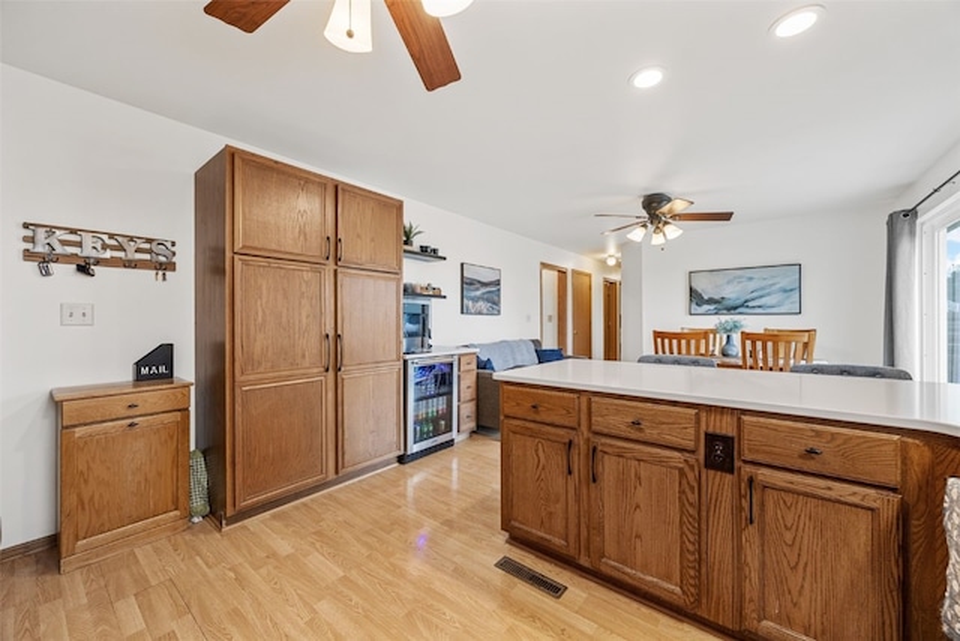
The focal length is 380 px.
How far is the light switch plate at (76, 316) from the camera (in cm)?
209.8
